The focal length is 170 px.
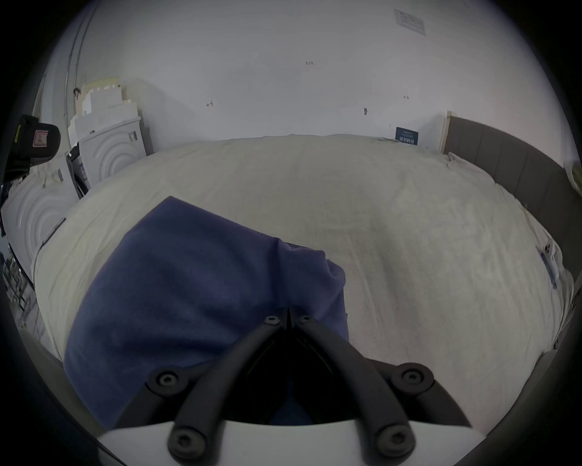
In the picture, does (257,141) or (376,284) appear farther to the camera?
(257,141)

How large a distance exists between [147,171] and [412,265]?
2.564 feet

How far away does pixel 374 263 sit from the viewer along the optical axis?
16.1cm

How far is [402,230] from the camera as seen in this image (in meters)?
0.198

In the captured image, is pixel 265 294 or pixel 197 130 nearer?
pixel 265 294

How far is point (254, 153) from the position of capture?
0.478 metres

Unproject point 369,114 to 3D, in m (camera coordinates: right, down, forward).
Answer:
(0.480, -0.722, 0.818)

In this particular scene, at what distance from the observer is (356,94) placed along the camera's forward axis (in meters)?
0.751

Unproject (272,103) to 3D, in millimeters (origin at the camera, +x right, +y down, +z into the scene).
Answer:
(-111, -776, 842)

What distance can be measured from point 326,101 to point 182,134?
3.381 ft

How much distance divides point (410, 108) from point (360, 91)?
0.351m

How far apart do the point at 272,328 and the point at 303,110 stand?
3.621 feet

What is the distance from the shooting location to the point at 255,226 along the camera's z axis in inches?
8.08

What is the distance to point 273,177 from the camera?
1.050 ft

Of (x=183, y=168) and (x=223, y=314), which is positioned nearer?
(x=223, y=314)

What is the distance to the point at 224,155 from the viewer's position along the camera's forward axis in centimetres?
49.8

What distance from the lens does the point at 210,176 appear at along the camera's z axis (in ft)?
1.140
